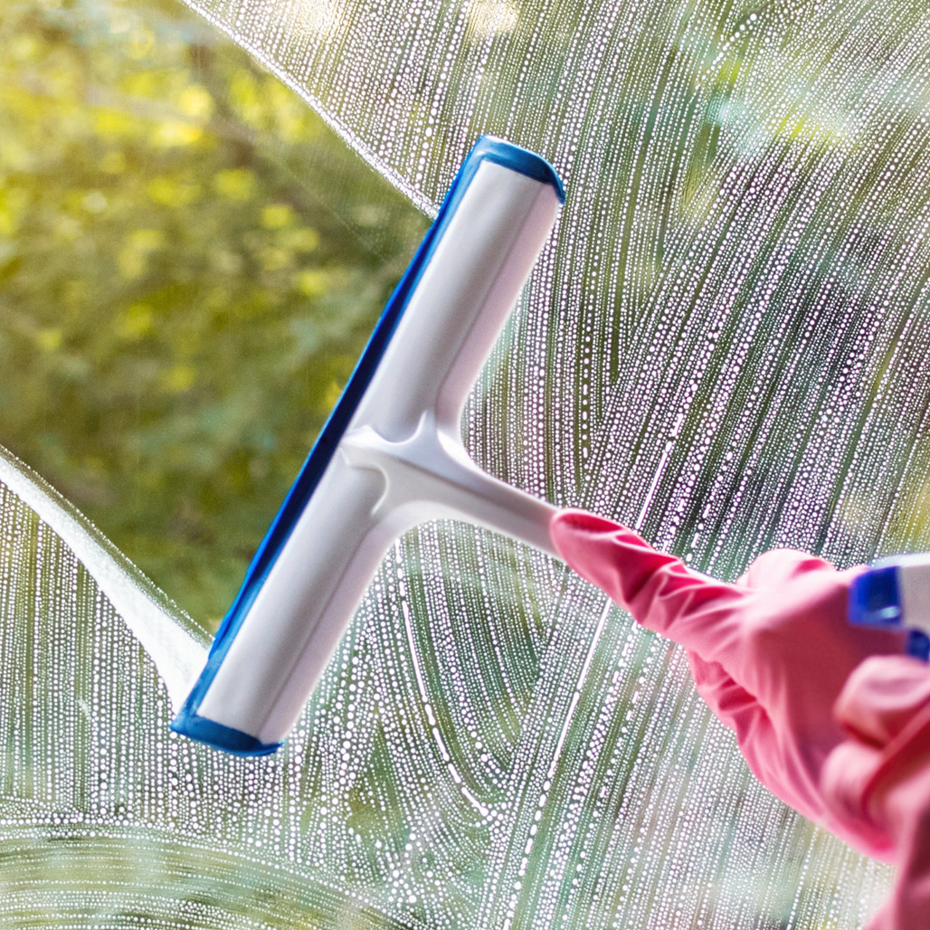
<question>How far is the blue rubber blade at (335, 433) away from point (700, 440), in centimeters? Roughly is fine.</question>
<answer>Around 17 cm.</answer>
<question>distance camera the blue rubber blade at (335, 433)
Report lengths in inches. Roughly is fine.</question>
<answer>Around 20 in.</answer>
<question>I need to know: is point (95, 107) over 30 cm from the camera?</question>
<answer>Yes.</answer>
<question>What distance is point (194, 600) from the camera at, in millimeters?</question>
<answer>Around 582 mm.</answer>
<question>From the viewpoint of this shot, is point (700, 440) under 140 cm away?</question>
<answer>Yes.</answer>
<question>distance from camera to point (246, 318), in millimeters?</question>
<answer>Around 582 mm.</answer>
